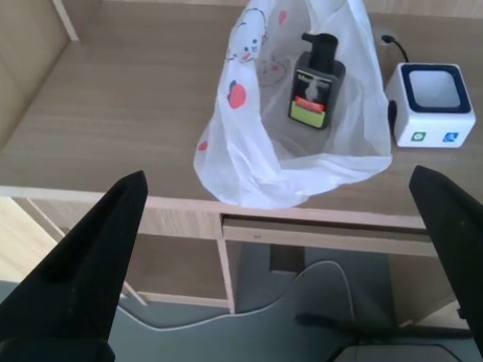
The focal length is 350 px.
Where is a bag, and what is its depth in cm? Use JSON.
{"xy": [269, 162], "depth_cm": 36.3}
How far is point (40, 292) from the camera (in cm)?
7.9
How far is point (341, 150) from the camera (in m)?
0.49
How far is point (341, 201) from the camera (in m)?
0.46
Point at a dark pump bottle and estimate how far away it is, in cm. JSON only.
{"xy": [319, 69], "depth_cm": 45.0}
